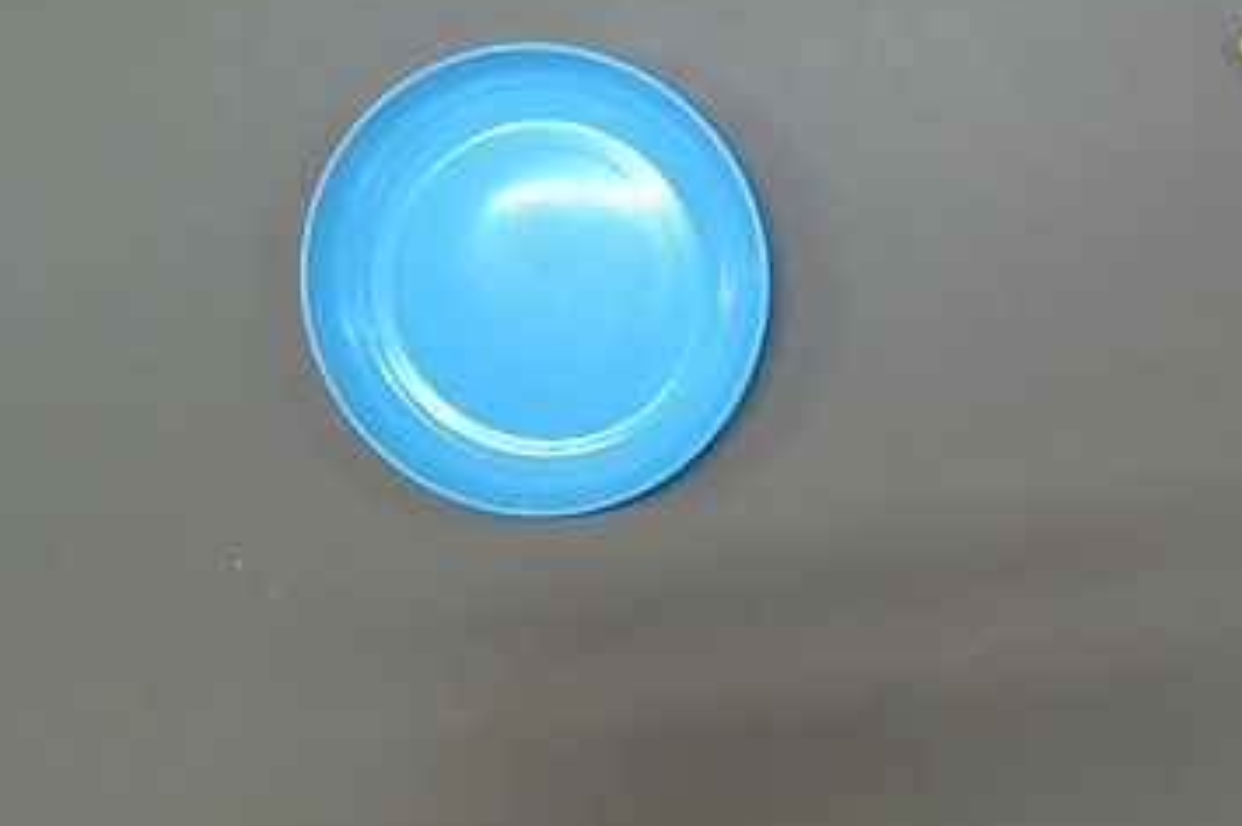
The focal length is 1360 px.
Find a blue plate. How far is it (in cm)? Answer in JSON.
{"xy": [537, 281], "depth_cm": 58.8}
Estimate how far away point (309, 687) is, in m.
0.615
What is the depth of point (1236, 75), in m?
0.579
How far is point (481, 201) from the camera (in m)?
0.584
